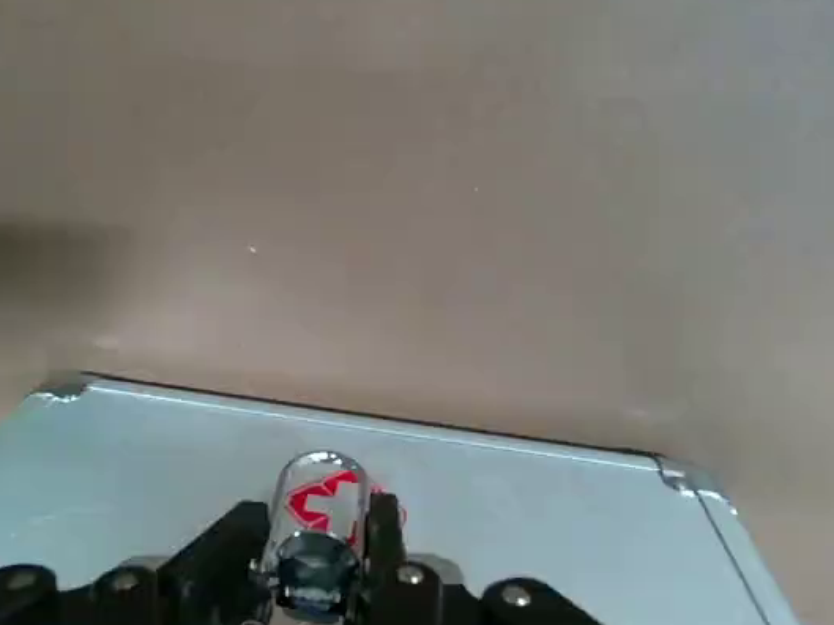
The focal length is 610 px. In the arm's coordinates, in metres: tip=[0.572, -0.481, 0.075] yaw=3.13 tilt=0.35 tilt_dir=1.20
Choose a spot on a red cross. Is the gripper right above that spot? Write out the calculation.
Red cross: pixel (320, 504)
Where the gripper would land: (318, 515)
Error right in the image: about 0.000 m
Error up in the image: about 0.001 m
Image right, in the arm's axes = (cos(yaw), sin(yaw)) = (cos(3.13), sin(3.13)) = (-1.000, 0.012)
Image up, in the arm's axes = (-sin(yaw), cos(yaw)) = (-0.012, -1.000)
Move = error right * image right + error up * image up = 0.000 * (-1.000, 0.012) + 0.001 * (-0.012, -1.000) = (0.000, -0.001) m
Target = tip + move = (0.572, -0.481) + (0.000, -0.001) = (0.572, -0.482) m
Length of the move = sqrt(0.000^2 + (-0.001)^2) = 0.001 m
Lined up (within 0.02 m)? 0.001 < 0.02, so yes
